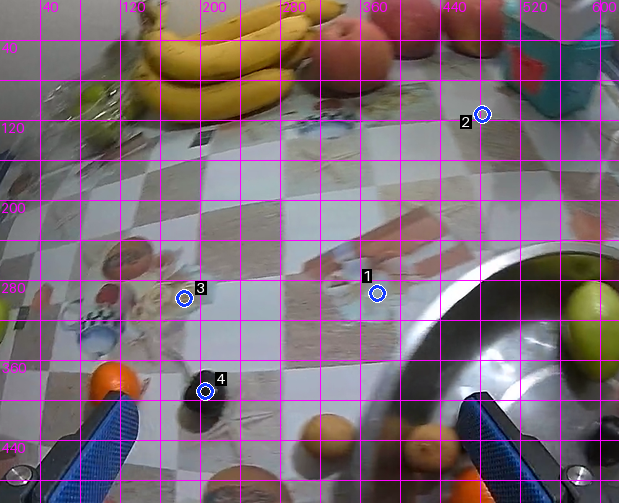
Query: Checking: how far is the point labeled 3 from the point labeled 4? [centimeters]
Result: 7.8 centimetres
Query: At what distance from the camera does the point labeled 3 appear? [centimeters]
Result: 25.1 centimetres
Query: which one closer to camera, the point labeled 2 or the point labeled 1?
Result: The point labeled 1
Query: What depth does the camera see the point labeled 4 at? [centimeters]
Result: 19.4 centimetres
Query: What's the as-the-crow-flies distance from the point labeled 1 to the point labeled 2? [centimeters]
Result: 18.6 centimetres
